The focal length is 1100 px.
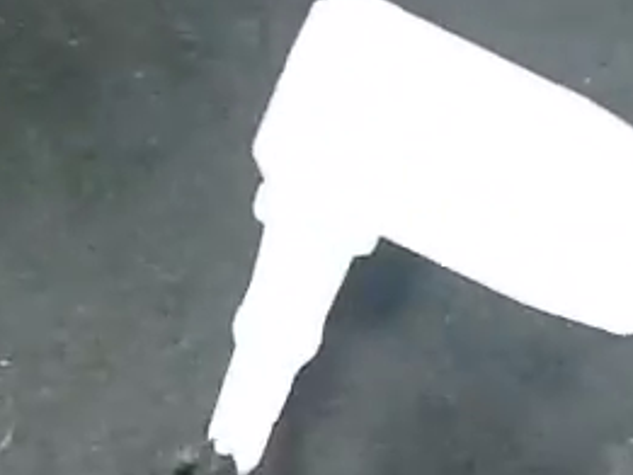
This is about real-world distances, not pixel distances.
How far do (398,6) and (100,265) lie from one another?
0.176ft

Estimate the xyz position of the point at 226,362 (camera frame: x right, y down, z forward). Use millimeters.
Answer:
(-13, 18, 157)

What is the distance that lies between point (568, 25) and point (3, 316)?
87 millimetres

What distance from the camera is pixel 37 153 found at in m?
0.150

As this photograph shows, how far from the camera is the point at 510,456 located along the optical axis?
161 mm

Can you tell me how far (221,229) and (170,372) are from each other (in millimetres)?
23

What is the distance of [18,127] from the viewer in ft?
0.490

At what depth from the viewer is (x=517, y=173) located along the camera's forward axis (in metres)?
0.119

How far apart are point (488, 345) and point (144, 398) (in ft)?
0.166

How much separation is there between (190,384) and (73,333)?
0.71 inches

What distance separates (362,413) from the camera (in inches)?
6.29

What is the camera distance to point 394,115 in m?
0.119

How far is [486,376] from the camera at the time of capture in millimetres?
158

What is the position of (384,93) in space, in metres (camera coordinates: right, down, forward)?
(0.007, -0.015, 0.119)

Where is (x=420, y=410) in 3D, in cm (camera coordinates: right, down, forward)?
(1.5, 2.5, 15.9)

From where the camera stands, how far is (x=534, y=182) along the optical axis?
0.390ft

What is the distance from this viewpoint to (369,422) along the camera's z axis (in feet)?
0.525
